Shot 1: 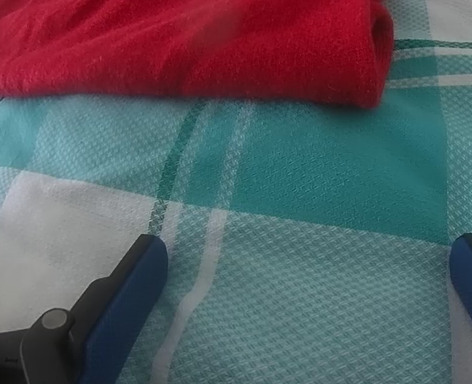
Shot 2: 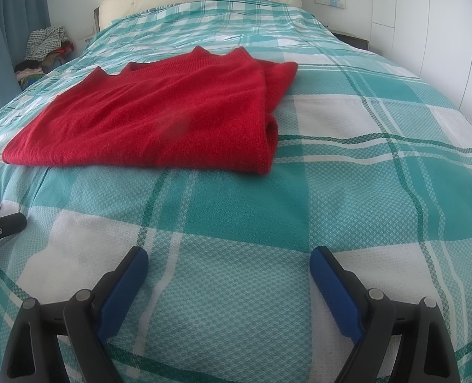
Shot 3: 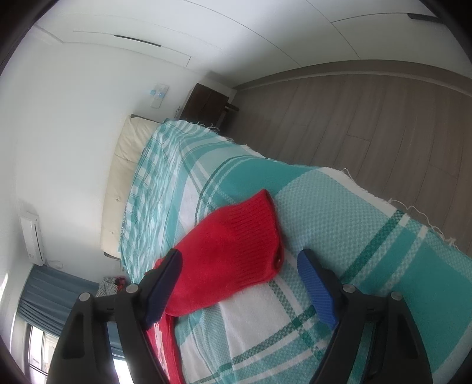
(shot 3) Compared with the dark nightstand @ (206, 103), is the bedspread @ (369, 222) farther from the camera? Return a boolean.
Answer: False
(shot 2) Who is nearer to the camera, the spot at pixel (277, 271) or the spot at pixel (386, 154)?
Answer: The spot at pixel (277, 271) is nearer.
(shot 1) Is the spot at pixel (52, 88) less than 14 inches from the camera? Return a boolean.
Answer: True
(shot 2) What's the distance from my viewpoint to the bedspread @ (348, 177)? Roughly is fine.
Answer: Estimated at 5 inches.
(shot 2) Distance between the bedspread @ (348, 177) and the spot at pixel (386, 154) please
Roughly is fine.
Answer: That's roughly 2 inches.
